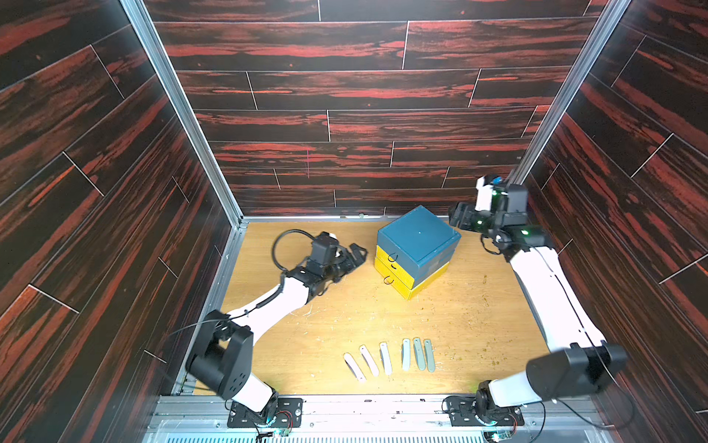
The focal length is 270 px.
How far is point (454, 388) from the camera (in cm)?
79.9
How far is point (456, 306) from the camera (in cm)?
96.6
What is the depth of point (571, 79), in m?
0.799
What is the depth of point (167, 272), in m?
0.817
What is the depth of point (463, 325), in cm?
92.2
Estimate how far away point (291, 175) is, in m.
1.063
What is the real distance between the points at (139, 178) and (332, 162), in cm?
58.6
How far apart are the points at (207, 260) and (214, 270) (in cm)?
7.6
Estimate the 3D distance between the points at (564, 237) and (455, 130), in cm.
49.0
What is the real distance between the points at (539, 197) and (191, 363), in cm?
113.9
